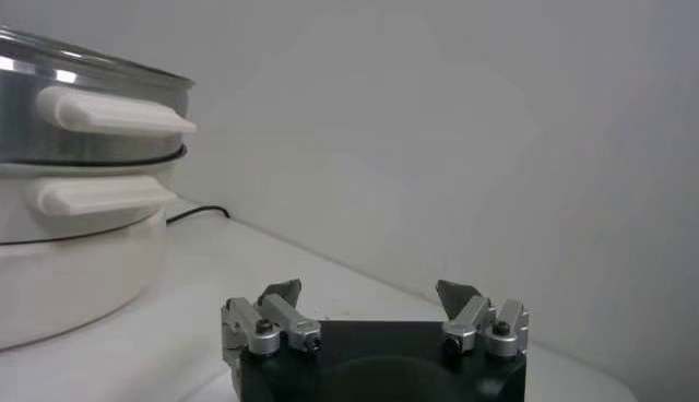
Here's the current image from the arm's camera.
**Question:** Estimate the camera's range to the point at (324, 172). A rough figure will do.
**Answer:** 22in

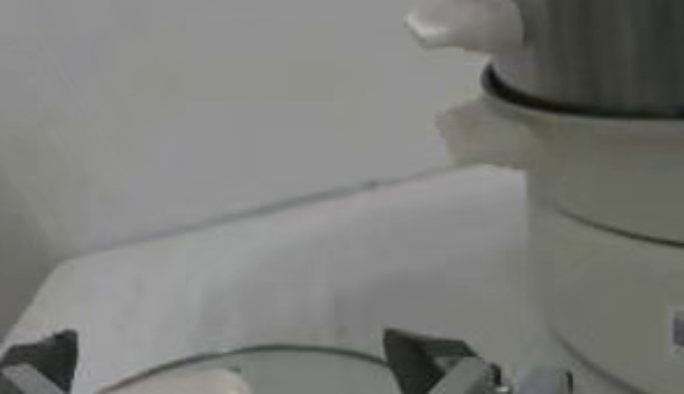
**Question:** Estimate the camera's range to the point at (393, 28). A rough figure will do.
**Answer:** 28in

